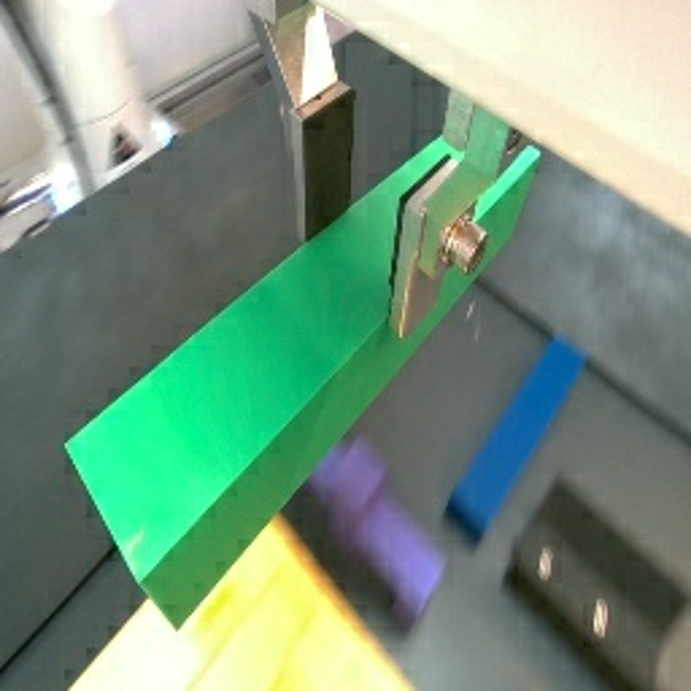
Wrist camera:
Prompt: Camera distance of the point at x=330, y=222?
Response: 0.183 m

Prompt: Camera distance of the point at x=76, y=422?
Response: 0.365 m

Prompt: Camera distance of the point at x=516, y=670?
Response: 0.344 m

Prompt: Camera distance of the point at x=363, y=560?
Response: 0.384 m

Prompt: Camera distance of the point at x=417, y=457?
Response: 0.434 m

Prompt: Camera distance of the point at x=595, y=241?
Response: 0.486 m

